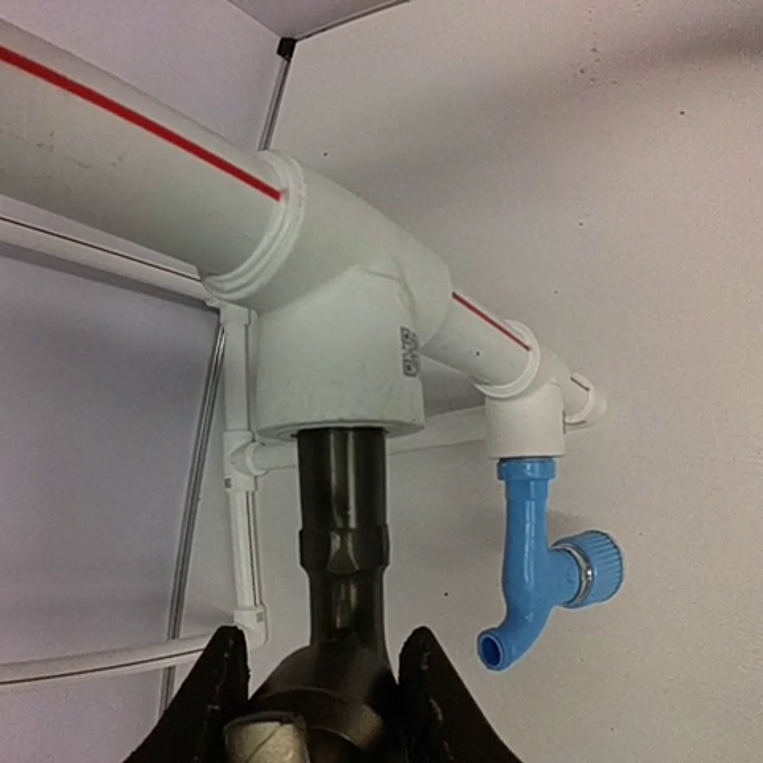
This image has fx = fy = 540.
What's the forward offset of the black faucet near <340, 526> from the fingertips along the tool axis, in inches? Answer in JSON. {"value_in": 0.8}
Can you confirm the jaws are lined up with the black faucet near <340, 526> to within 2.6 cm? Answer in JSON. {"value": true}
